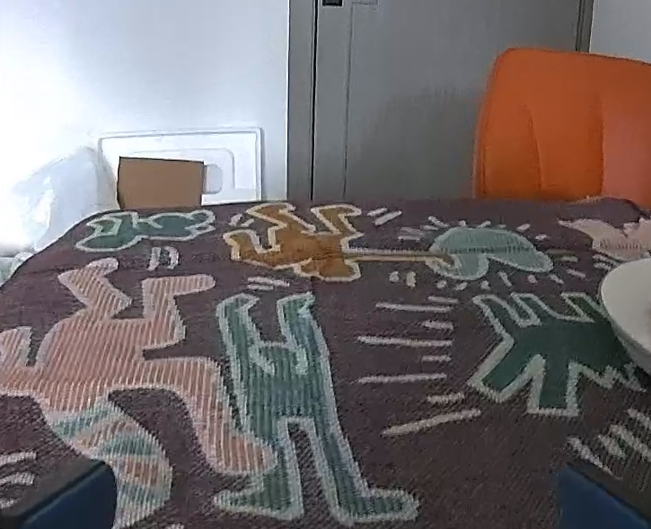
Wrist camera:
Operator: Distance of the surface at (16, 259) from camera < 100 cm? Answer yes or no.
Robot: No
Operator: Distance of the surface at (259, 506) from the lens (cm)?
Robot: Maybe 30.3 cm.
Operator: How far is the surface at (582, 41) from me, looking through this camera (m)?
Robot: About 1.846 m.
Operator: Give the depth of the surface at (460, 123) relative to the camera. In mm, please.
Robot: Maybe 1914 mm.
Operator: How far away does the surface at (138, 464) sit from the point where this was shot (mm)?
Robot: 325 mm or so.
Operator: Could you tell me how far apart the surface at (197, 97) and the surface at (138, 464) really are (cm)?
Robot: Estimated: 160.1 cm.
